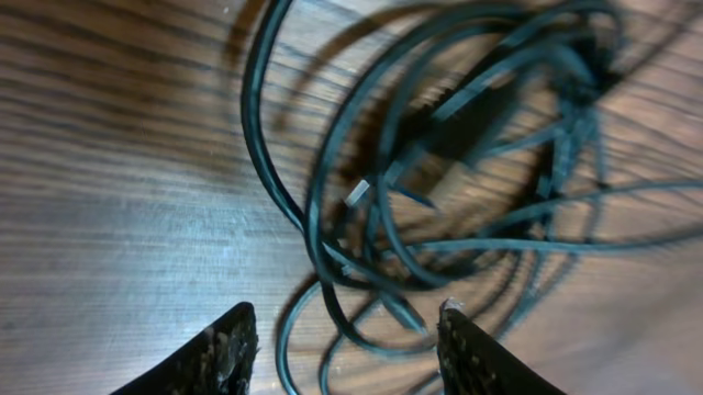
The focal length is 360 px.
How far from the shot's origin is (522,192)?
158 mm

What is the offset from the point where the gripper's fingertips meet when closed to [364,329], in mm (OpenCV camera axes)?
(6, 29, 75)

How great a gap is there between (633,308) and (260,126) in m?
0.296

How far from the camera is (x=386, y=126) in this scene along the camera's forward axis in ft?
0.390

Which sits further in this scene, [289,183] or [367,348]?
[367,348]

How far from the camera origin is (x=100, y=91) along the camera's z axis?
0.089 metres

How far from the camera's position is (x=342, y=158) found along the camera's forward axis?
0.396 ft

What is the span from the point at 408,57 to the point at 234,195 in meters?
0.070

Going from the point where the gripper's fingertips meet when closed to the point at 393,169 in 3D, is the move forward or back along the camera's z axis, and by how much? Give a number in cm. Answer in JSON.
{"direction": "forward", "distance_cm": 2.7}

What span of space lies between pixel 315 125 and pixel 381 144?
0.024 m

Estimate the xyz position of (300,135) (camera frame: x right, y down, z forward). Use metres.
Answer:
(-0.016, -0.020, 0.112)

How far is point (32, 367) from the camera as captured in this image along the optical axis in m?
0.122

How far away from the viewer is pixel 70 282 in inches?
4.40

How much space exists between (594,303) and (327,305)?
0.192 meters

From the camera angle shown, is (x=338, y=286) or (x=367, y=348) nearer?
(x=338, y=286)

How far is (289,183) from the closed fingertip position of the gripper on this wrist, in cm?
5.0

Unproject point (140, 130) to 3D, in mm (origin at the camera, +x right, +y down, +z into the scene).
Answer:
(-58, -19, 96)

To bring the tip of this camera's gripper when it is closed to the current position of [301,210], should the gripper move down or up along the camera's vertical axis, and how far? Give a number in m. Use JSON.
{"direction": "up", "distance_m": 0.030}

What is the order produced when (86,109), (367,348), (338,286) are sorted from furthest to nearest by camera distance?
(367,348)
(338,286)
(86,109)

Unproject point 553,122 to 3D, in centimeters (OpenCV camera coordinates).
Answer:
(8.1, -3.1, 14.3)

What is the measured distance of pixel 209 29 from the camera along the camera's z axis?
0.090 meters

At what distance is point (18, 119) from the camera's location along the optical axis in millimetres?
87

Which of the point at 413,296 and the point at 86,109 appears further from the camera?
the point at 413,296

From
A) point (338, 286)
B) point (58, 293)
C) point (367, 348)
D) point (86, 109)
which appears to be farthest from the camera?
point (367, 348)

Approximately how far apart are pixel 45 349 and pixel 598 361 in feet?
1.171

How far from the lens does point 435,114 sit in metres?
0.119
